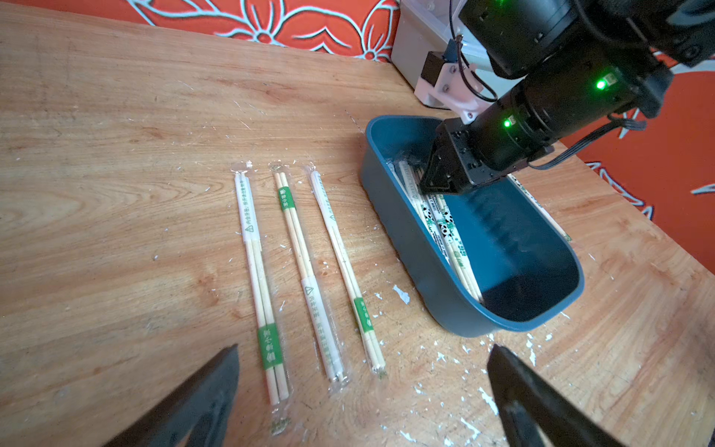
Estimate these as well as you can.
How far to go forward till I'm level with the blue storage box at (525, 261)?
7 inches
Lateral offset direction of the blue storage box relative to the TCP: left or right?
Right
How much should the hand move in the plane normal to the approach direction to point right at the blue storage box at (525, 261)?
Right: 7 inches and down: 3 inches
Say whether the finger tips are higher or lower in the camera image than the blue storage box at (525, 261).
Lower
